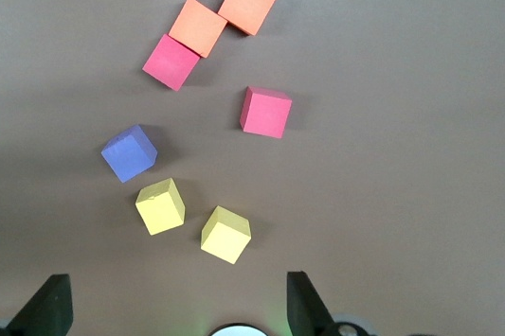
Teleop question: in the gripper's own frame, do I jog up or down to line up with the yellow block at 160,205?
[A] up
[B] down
B
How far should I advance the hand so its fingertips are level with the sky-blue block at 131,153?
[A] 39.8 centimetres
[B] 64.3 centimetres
A
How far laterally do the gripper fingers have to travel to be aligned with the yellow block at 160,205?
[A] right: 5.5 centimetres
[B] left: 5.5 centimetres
B
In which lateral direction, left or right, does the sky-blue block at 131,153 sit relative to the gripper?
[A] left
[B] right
A
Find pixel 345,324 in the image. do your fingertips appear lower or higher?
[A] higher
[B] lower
A
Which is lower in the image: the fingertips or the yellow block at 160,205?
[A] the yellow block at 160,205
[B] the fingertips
B
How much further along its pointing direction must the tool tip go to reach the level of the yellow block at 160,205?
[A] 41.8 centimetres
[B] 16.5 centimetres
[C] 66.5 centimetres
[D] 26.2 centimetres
A
